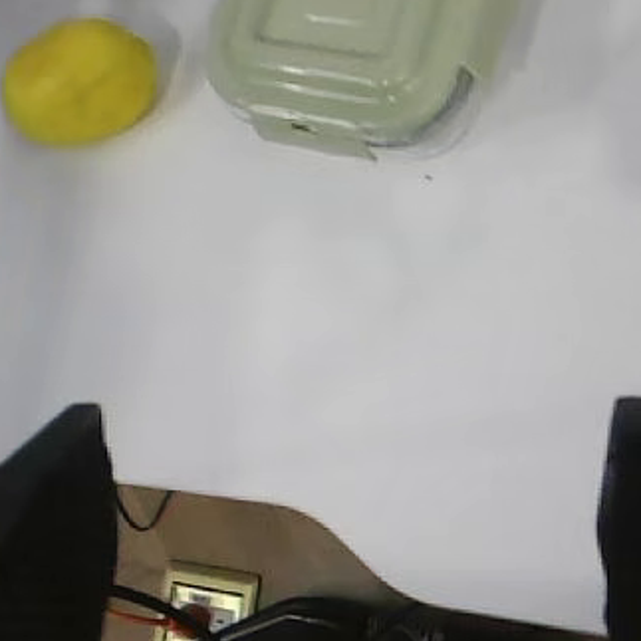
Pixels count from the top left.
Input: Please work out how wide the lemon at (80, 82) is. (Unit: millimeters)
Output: Maybe 61 millimeters.
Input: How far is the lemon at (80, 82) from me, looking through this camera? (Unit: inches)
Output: Looks like 15.6 inches.
